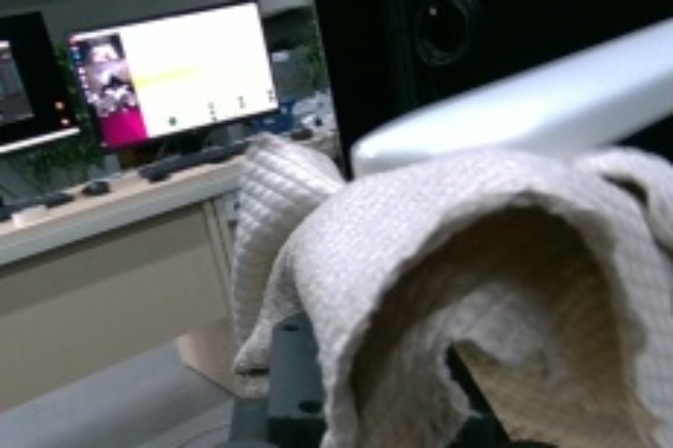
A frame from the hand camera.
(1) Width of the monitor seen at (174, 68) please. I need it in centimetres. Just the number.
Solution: 40
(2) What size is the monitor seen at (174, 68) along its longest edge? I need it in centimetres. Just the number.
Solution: 60
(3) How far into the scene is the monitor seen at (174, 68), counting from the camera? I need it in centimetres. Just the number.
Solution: 197
